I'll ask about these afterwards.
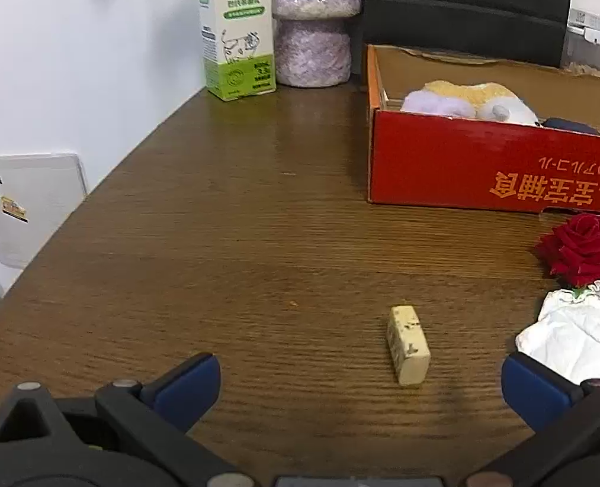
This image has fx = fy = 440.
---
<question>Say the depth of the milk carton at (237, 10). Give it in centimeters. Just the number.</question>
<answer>46.4</answer>
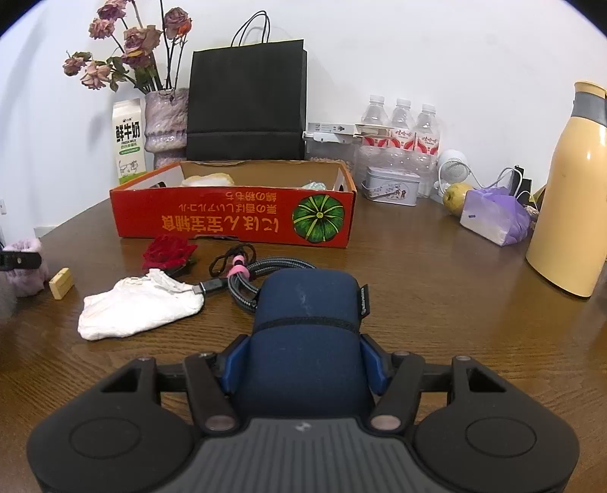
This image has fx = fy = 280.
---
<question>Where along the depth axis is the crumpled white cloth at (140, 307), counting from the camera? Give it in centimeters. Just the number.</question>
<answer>20.5</answer>
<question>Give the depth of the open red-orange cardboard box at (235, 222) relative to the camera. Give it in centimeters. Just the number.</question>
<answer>32.8</answer>
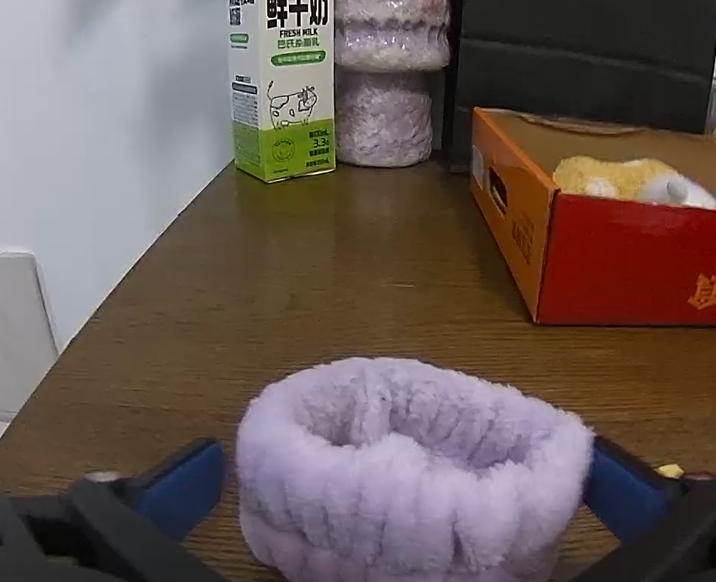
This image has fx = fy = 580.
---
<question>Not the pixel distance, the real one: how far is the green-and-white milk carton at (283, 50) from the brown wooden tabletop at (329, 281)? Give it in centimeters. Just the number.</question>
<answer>23.4</answer>
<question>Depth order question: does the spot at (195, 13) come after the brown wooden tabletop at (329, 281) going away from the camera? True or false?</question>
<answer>True</answer>
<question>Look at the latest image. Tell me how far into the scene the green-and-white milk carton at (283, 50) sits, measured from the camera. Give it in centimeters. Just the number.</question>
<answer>45.0</answer>
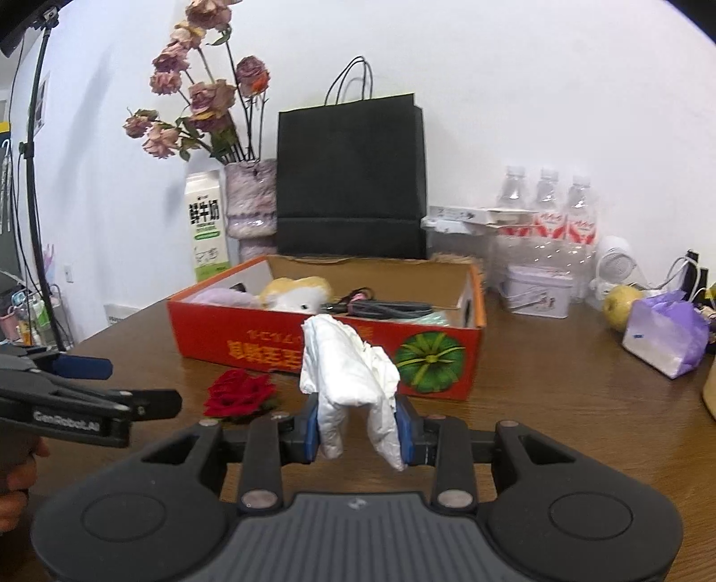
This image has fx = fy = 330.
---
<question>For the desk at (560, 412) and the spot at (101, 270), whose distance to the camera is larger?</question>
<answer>spot at (101, 270)</answer>
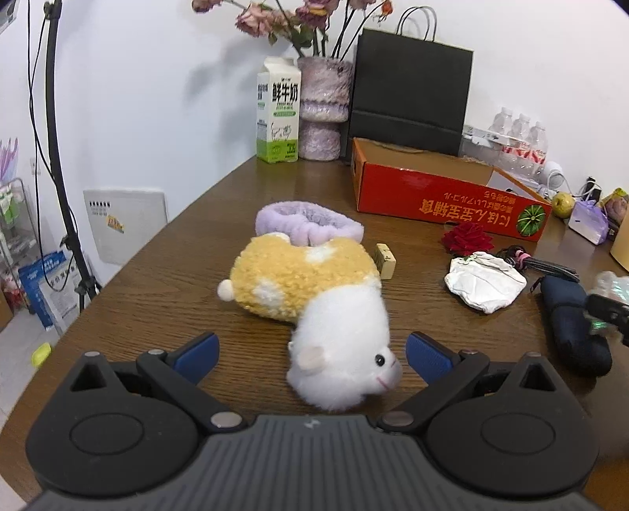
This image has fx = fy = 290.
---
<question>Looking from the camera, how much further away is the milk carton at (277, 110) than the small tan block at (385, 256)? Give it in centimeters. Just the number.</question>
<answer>28.1</answer>
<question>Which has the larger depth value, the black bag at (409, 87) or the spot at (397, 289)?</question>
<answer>black bag at (409, 87)</answer>
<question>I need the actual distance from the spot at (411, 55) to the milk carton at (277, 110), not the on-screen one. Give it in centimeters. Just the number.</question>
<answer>32.0</answer>
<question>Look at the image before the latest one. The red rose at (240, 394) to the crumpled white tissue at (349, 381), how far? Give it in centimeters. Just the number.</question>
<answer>16.5</answer>
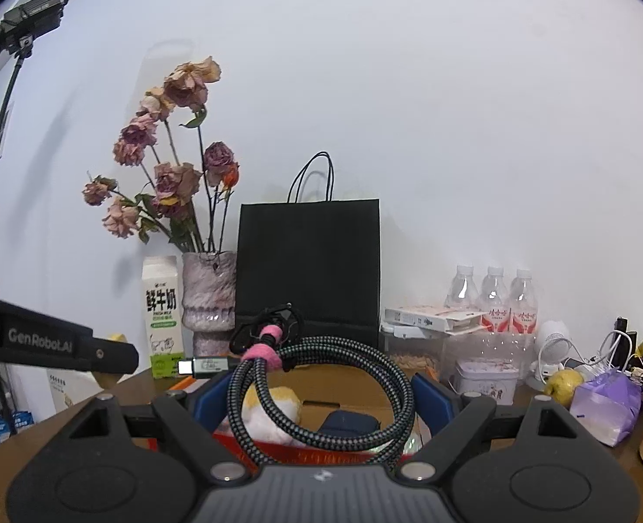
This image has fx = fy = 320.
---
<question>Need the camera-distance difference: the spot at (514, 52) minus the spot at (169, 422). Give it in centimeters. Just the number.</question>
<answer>47.3</answer>
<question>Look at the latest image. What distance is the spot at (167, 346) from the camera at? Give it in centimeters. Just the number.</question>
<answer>55.9</answer>
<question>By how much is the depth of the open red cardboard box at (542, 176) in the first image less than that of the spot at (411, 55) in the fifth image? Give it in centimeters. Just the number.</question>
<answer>21.5</answer>
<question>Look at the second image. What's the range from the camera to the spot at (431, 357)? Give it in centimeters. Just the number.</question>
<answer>19.0</answer>
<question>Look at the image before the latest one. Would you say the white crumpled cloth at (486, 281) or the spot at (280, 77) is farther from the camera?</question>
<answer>spot at (280, 77)</answer>
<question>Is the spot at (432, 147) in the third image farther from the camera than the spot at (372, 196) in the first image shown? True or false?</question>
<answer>True</answer>
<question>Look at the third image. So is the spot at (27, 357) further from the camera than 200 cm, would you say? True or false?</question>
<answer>False</answer>
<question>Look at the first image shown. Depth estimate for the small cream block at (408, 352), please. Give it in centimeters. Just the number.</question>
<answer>18.0</answer>
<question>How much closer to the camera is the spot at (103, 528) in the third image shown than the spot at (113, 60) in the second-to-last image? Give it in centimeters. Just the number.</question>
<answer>54.2</answer>
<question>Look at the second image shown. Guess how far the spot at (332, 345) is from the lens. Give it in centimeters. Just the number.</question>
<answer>11.6</answer>
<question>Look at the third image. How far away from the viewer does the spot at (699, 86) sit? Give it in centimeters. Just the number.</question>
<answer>46.6</answer>
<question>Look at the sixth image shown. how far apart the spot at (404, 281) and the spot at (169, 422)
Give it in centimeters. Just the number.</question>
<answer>58.2</answer>
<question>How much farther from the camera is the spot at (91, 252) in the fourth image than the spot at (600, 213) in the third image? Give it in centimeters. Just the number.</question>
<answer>76.1</answer>
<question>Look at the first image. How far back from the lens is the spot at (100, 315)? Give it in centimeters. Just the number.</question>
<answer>23.7</answer>
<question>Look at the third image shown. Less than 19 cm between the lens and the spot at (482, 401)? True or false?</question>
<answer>True</answer>
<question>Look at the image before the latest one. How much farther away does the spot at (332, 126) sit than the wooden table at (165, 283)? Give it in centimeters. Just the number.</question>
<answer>36.5</answer>
